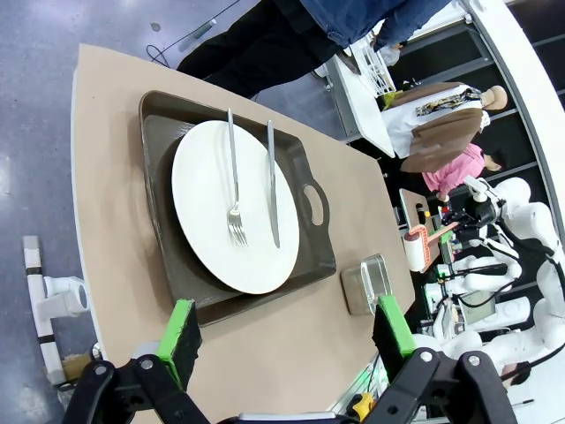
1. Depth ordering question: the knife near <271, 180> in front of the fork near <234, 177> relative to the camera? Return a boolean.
false
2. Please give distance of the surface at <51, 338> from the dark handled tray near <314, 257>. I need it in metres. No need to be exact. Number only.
0.94
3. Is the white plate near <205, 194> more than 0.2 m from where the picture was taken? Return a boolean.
true
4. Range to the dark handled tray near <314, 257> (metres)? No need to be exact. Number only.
0.61
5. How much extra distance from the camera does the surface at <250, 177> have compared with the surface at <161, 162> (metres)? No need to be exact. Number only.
0.11
